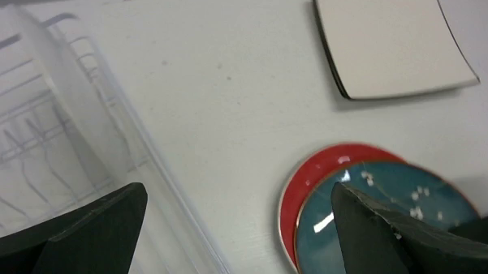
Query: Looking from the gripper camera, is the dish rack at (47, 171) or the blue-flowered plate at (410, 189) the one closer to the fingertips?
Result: blue-flowered plate
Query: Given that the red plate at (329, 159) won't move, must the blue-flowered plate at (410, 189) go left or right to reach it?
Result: left
